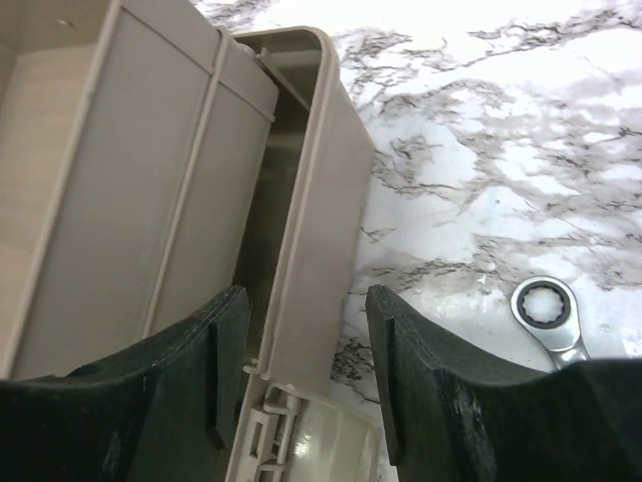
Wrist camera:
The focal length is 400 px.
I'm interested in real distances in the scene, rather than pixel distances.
Q: How long would a straight line from the spot at (46,323) to the spot at (443,84) be? Use a full sentence.
A: The direct distance between the spot at (46,323) and the spot at (443,84) works out to 10.3 inches.
Q: Distance between the spot at (414,215) and the spot at (151,369) please
Use a full sentence.
A: The estimated distance from the spot at (151,369) to the spot at (414,215) is 8.5 inches.
Q: Is the spot at (414,215) or the spot at (267,393) the nearer one? Use a full sentence.
A: Comparing the spot at (414,215) and the spot at (267,393), the smaller distance from the camera belongs to the spot at (267,393).
Q: Depth check: which is nearer the camera, the spot at (443,84) or the spot at (482,366)? Use a full sentence.
A: Weighing the spot at (443,84) against the spot at (482,366) for camera distance, the nearer is the spot at (482,366).
Q: How far does the spot at (506,369) lie from the point of view of this shot? Use a full sentence.
A: From the viewpoint of this photo, the spot at (506,369) is 2.8 inches away.
Q: Can you measure the spot at (506,369) to the spot at (267,393)? Use a full sentence.
A: Measured in 3D, the distance from the spot at (506,369) to the spot at (267,393) is 4.9 inches.
